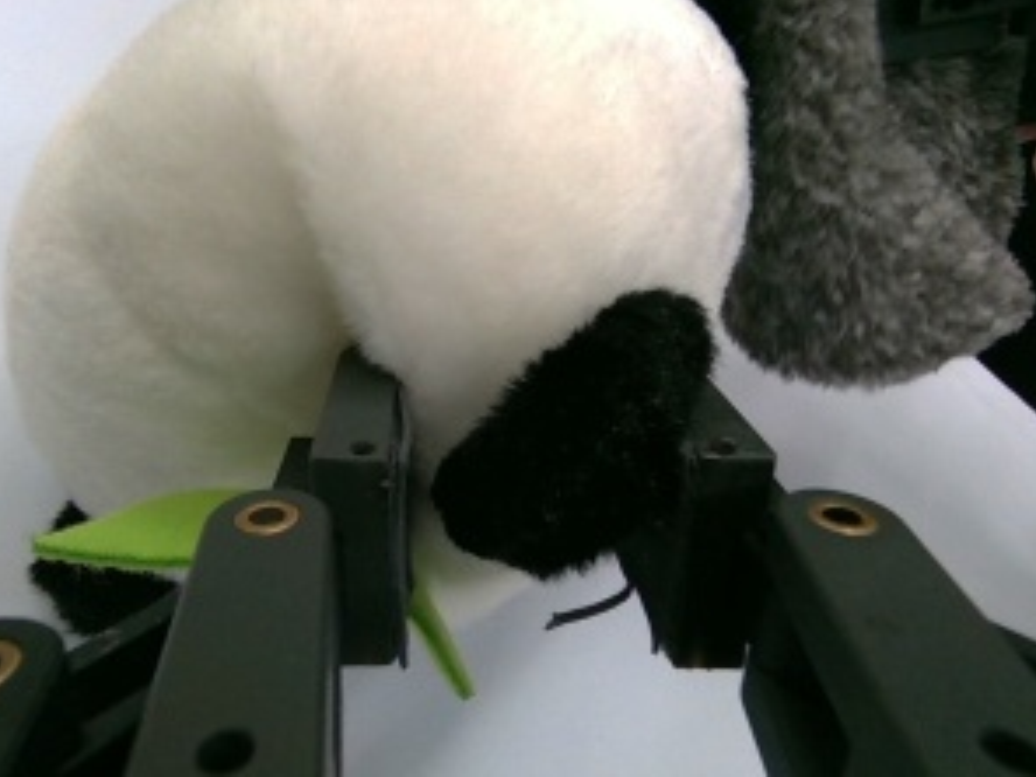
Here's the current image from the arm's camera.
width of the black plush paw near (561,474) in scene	2.1 cm
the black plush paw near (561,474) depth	8.2 cm
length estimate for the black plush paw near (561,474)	3.6 cm
